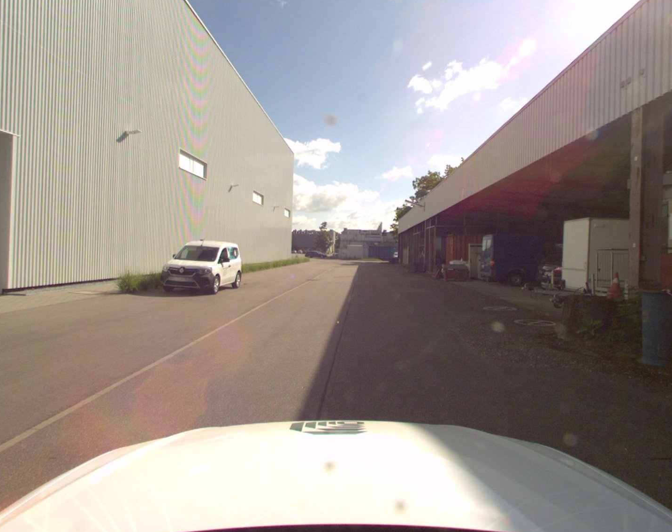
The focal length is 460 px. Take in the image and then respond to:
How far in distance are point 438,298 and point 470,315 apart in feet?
13.5

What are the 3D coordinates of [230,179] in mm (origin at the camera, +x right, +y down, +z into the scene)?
(-7733, -6209, 32459)

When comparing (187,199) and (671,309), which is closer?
(671,309)

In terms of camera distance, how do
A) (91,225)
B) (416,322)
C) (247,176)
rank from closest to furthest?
(416,322) < (91,225) < (247,176)

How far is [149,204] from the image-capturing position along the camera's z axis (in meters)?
20.4

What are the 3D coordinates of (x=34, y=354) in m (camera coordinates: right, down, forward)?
(-4.42, 1.26, 6.54)

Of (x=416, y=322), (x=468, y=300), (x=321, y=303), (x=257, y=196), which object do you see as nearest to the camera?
(x=416, y=322)

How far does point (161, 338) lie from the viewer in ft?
26.8

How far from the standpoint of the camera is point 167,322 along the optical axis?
9.69m

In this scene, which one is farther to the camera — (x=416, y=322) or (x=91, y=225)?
(x=91, y=225)

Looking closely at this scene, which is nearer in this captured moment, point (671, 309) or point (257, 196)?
point (671, 309)

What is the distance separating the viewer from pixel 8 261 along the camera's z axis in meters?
12.3

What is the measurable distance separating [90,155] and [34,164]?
292cm

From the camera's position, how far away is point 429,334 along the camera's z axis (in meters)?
8.54

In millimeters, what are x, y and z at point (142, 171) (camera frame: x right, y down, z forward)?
(-8562, -4119, 19571)

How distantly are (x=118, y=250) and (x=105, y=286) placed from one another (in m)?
2.44

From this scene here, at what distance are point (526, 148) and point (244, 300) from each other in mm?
9335

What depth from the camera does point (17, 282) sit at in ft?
41.4

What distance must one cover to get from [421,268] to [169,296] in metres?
22.9

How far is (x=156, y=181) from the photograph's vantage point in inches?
823

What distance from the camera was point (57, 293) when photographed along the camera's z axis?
1339 centimetres

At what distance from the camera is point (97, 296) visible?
13.2 m

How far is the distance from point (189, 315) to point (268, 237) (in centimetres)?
3593
